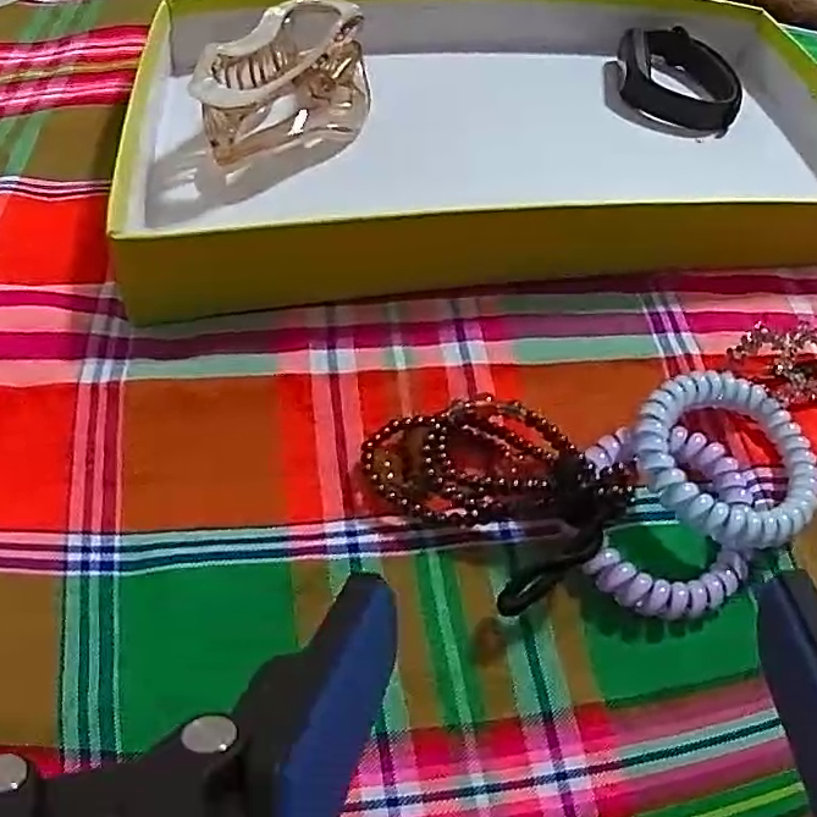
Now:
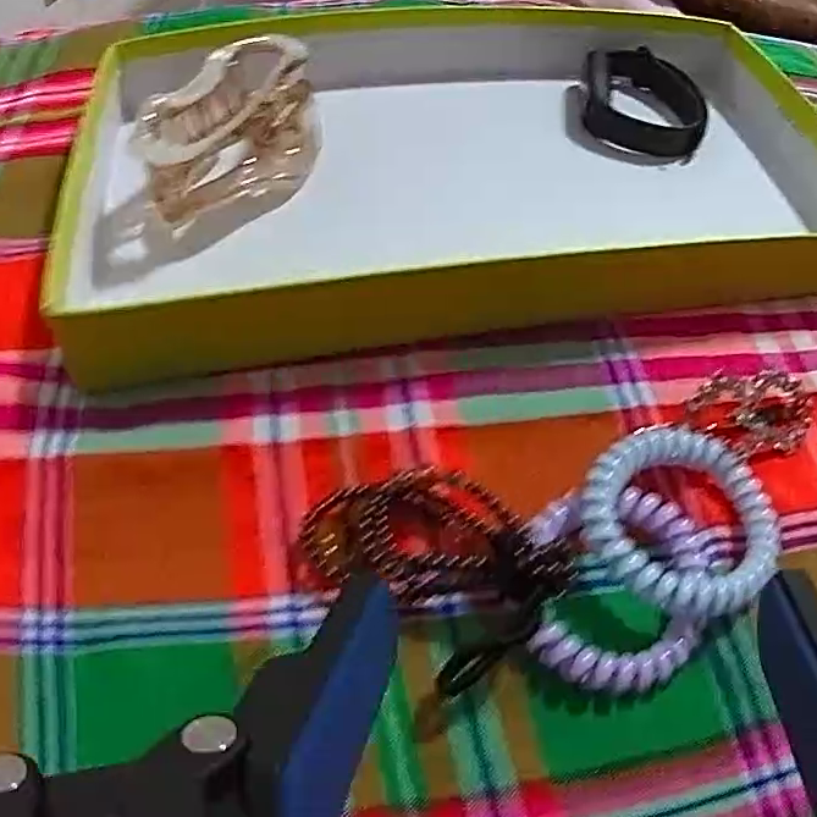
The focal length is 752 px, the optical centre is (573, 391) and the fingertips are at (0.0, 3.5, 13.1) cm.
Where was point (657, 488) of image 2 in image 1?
[702, 429]
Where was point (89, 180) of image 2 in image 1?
[143, 125]
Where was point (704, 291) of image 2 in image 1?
[741, 252]
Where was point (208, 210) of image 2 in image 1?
[261, 157]
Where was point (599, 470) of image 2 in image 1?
[652, 406]
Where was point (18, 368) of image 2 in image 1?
[68, 299]
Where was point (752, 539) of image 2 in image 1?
[795, 479]
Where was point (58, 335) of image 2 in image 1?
[112, 267]
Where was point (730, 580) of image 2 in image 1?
[777, 514]
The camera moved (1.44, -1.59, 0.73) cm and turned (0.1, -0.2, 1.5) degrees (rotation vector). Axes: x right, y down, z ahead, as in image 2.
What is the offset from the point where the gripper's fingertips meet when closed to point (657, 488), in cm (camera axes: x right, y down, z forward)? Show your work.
Same point in image 1: (702, 429)
Lens distortion: small
With the camera's turn undone = (702, 429) rotated by (-0.1, 0.2, -1.5) degrees = (706, 427)
Shift in y = 427 - 488 = -61 px
Pixels from centre = 427 - 391 = 36 px
Depth = (focal length * move down - pixels from centre * move ahead) / shift = (752 * (-1.59) - 36 * 0.73) / (-61) = (-1195.68 - 26.28) / (-61) = -1221.96 / (-61) = 20.0 cm
Right of the camera = (x - centre x) * depth / focal length = (657 - 573) * 20.0 / 752 = 2.2 cm
Down from the camera = (y - centre y) * depth / focal length = (488 - 391) * 20.0 / 752 = 2.6 cm
Offset = (right, down, depth) - fingertips = (2.2, 2.6, 20.0) - (0.0, 3.5, 13.1) = (2.2, -0.9, 6.9) cm
Between the fingers? no
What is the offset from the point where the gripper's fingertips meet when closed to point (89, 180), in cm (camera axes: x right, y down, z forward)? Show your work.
Same point in image 1: (143, 125)
Lens distortion: too large to triangulate
Estimated depth ~ 20.2 cm
Right of the camera ~ -15.8 cm
Down from the camera ~ -6.9 cm
Offset = (right, down, depth) - fingertips = (-15.8, -6.9, 20.2) - (0.0, 3.5, 13.1) = (-15.8, -10.4, 7.1) cm
Between the fingers? no
